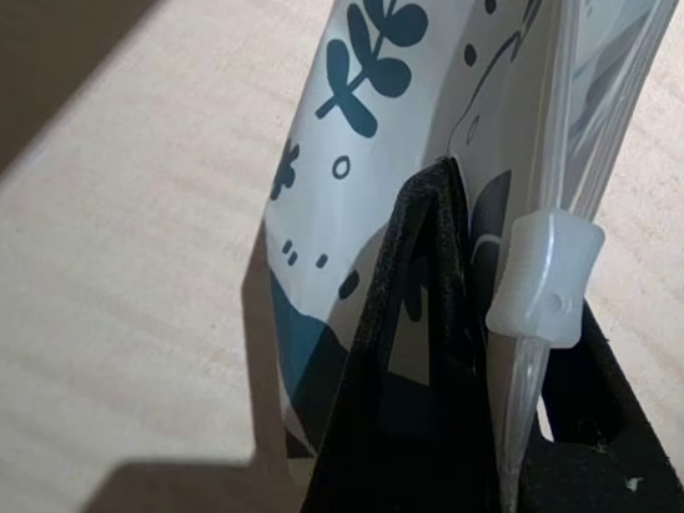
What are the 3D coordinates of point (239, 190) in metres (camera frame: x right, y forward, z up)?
(-0.027, 0.221, 0.018)

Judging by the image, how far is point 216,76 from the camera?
0.751 feet

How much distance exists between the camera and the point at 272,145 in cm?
22.6

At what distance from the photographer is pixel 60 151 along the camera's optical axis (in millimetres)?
216

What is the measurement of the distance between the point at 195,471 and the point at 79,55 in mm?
114

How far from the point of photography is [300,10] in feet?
0.784

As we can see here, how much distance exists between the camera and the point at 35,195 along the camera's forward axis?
8.35 inches

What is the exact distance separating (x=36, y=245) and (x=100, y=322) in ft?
0.084

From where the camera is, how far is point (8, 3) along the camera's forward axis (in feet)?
0.732

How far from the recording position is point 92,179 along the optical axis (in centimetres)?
21.5

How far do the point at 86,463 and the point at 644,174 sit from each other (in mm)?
175

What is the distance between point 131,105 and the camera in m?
0.222

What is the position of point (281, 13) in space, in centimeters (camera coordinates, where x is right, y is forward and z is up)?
(-1.8, 23.8, 7.2)

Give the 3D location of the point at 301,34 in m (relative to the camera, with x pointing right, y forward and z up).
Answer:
(-0.012, 0.237, 0.065)

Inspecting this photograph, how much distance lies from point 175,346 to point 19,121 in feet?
0.237

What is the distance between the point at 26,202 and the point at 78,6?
0.058 meters

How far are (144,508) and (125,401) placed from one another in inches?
1.00

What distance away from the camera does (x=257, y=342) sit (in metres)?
0.211
